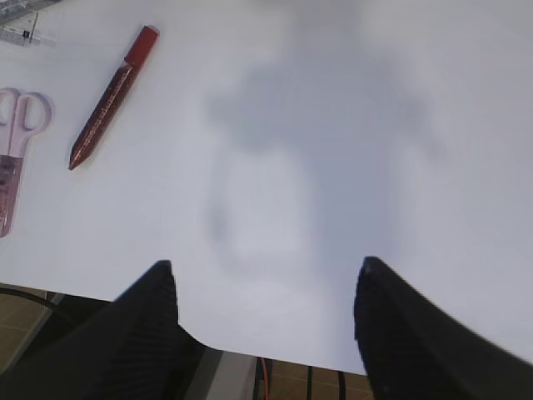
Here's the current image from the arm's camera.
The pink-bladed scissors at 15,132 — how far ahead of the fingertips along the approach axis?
Around 23.1 cm to go.

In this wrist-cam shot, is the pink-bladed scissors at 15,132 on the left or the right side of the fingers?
Left!

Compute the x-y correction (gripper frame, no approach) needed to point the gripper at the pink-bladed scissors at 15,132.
You'd move 20.0 cm to the left and 2.8 cm down.

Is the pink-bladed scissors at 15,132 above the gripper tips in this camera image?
Yes.

